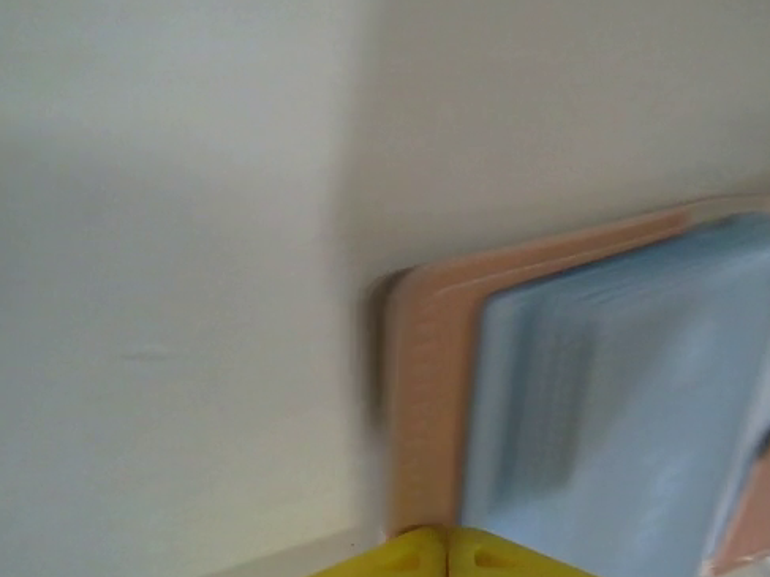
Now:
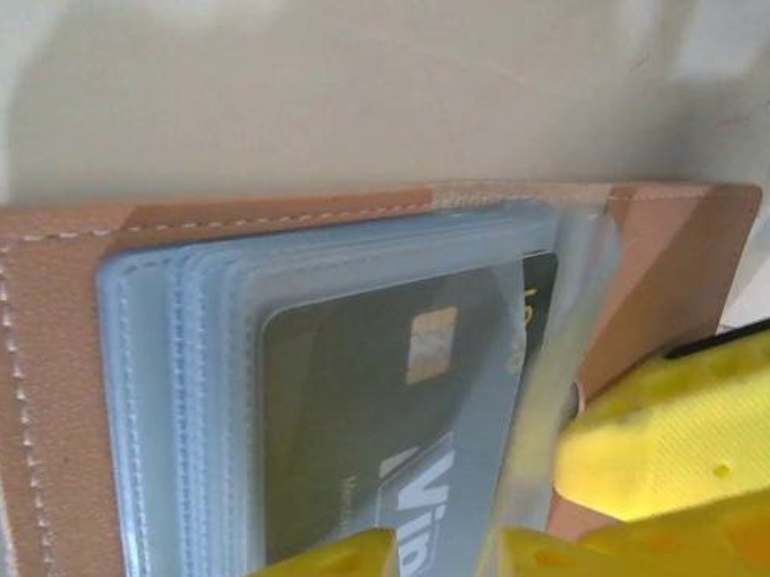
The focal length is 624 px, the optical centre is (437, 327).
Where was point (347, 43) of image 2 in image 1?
[657, 100]
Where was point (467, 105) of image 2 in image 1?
[727, 142]
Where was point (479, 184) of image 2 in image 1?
[724, 210]
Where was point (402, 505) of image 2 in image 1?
[661, 499]
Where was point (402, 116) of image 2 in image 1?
[683, 157]
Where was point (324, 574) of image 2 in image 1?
on the gripper
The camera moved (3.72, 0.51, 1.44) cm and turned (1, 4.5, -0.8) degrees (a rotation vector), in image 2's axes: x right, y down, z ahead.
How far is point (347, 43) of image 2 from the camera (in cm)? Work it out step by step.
In image 1: (657, 100)
Lens distortion: small
With the camera's turn undone = (657, 100) rotated by (-1, -4.5, 0.8) degrees = (605, 120)
Disparity in x = 605 − 347 = 258 px
Pixels from centre = 605 − 437 = 168 px
Depth = (focal length × move right − pixels from centre × move ahead) / disparity = (624 × 3.72 − 168 × 1.44) / 258 = (2321.28 − 241.92) / 258 = 2079.36 / 258 = 8.1 cm
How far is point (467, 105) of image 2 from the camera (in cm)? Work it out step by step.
In image 1: (727, 142)
Lens distortion: small
With the camera's turn undone = (727, 142) rotated by (-1, -4.5, 0.8) degrees = (671, 163)
Disparity in x = 671 − 467 = 204 px
Pixels from centre = 671 − 437 = 234 px
Depth = (focal length × move right − pixels from centre × move ahead) / disparity = (624 × 3.72 − 234 × 1.44) / 204 = (2321.28 − 336.96) / 204 = 1984.32 / 204 = 9.7 cm
